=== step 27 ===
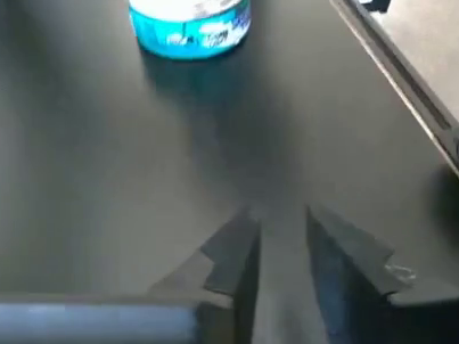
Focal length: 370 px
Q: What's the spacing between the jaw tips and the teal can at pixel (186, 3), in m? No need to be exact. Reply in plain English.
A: It's 0.18 m.
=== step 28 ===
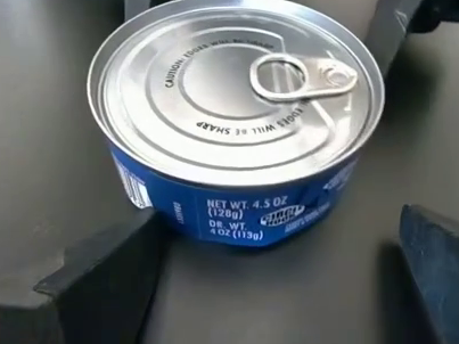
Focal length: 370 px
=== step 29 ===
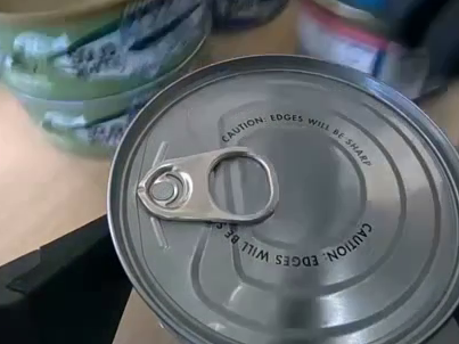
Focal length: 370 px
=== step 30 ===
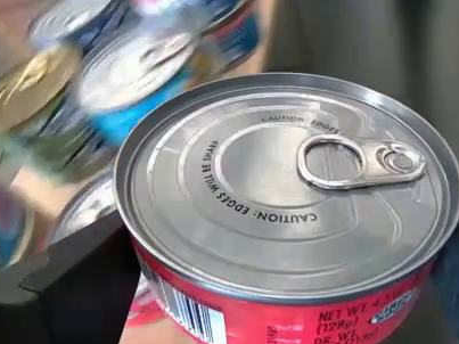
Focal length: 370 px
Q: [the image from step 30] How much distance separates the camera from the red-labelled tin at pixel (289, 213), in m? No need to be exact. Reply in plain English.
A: 0.08 m or so.
